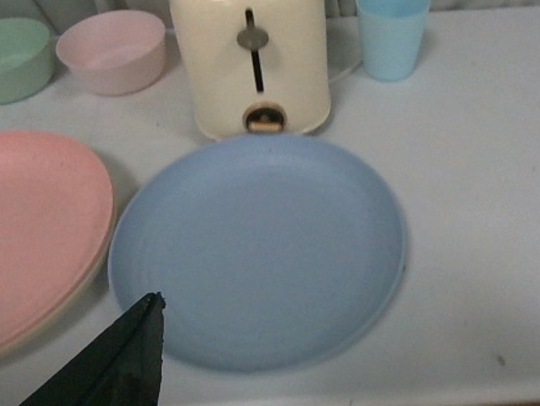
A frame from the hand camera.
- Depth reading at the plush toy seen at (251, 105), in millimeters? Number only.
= Not in this picture
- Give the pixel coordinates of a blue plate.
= (258, 247)
